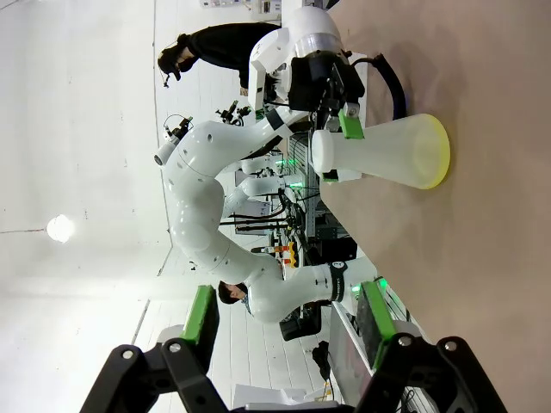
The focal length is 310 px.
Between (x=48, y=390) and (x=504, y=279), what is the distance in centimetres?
357.2

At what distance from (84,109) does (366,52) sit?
14.333 ft

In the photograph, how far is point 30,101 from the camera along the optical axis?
3.32m

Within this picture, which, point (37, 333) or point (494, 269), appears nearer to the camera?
point (494, 269)

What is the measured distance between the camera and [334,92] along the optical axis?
1.188ft

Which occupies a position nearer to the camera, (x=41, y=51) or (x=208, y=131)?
(x=208, y=131)

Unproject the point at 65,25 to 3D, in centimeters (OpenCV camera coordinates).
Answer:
(-307.1, -268.7, 313.3)

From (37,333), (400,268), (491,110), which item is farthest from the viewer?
(37,333)

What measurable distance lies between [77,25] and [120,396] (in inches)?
196.80

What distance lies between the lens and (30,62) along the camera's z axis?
3.13m

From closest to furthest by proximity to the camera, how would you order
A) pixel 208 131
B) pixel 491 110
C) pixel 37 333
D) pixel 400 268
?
1. pixel 491 110
2. pixel 400 268
3. pixel 208 131
4. pixel 37 333

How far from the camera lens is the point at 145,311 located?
132.35 inches

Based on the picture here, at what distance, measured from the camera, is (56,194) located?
384.9 centimetres

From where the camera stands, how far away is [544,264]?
8.25 inches

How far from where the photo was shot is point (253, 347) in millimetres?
3012

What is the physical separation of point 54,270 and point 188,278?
2.22 metres

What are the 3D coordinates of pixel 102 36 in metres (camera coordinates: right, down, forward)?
(-2.459, -2.448, 3.366)

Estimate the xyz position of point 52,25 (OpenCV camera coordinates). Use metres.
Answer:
(-3.283, -2.719, 3.067)

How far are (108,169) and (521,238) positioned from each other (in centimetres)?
463.6

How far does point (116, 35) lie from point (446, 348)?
4751 mm

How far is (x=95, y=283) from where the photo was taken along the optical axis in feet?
12.20

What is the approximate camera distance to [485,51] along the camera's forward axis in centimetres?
25.5

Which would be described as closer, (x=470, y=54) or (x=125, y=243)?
(x=470, y=54)
